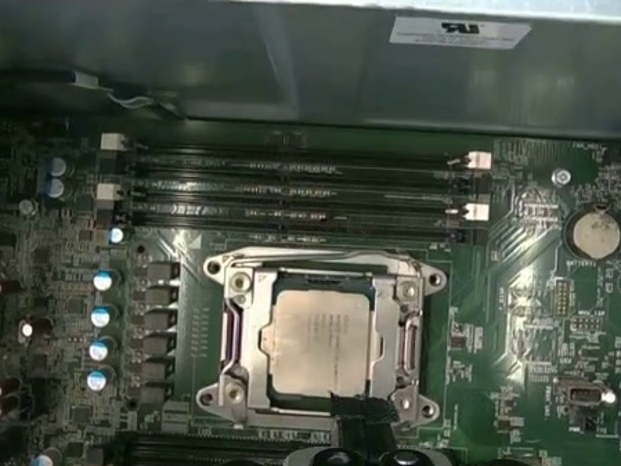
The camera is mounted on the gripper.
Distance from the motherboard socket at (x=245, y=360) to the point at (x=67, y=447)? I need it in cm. 8.9
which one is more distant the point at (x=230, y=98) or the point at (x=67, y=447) point at (x=67, y=447)
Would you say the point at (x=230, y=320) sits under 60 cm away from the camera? yes
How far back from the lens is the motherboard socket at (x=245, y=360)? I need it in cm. 23.4
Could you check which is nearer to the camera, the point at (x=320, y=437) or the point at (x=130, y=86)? point at (x=130, y=86)
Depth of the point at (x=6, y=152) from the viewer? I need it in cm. 24.4
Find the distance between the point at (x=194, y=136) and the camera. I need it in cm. 24.0
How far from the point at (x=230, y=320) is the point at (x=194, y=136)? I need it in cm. 8.1
